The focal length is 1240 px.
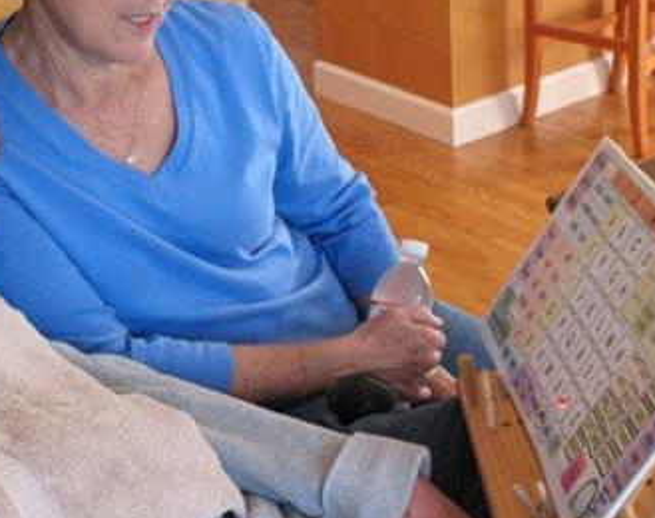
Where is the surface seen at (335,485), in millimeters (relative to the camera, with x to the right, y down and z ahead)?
(7, 211, 1175)

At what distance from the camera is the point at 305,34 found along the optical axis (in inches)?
182

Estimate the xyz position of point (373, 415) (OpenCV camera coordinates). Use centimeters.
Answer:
(5, 17, 139)

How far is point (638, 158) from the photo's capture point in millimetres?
3488

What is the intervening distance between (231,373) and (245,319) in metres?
0.10

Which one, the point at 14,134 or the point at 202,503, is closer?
the point at 202,503

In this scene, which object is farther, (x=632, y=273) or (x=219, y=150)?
(x=219, y=150)

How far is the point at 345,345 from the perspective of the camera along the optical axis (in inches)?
58.2

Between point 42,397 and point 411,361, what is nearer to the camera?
point 42,397

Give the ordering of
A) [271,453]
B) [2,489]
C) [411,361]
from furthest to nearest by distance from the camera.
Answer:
[411,361], [271,453], [2,489]

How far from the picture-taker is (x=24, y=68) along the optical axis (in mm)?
1446

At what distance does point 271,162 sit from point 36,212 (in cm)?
33

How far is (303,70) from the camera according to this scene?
4.28 metres

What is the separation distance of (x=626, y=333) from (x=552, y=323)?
138 millimetres

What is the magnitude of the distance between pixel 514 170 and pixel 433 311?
1851mm

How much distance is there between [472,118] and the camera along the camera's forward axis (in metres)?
3.61

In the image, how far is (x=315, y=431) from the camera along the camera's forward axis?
4.08ft

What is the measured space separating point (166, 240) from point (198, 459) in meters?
0.41

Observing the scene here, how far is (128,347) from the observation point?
55.5 inches

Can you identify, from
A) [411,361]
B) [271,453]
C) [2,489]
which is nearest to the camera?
[2,489]

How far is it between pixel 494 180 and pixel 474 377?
2.15 meters

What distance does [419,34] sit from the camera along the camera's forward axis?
11.7ft

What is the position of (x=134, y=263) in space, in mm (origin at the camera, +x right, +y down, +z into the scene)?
(-226, 6, 1443)
